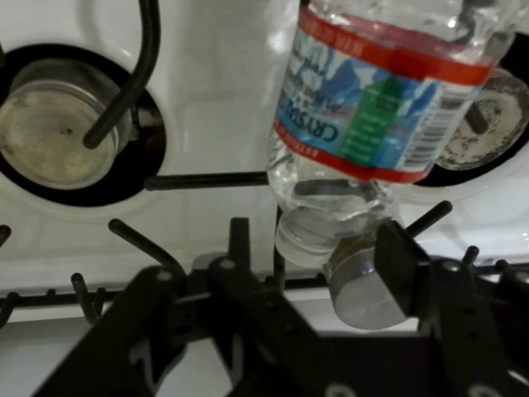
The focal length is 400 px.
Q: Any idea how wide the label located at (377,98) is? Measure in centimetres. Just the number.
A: 5.8
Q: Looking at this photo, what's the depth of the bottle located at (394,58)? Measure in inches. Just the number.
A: 4.5
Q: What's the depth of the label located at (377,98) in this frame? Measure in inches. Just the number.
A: 4.7
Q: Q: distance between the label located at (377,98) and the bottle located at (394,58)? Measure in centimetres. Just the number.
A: 1.2
